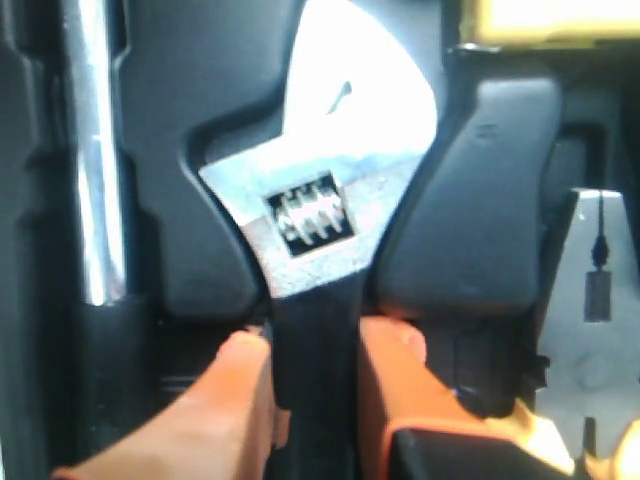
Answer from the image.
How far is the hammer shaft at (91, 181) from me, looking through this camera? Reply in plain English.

The camera is separated from the hammer shaft at (91, 181) by 4.2 inches.

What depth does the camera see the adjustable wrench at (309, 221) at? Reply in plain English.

The camera depth at the adjustable wrench at (309, 221) is 4.2 inches.

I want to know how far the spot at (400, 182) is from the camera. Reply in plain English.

The image puts the spot at (400, 182) at a depth of 4.1 inches.

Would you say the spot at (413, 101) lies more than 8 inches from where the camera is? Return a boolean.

false

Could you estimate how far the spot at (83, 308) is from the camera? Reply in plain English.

The image puts the spot at (83, 308) at a depth of 4.3 inches.

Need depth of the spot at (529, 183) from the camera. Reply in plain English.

Along the camera's viewing axis, the spot at (529, 183) is 4.0 inches out.

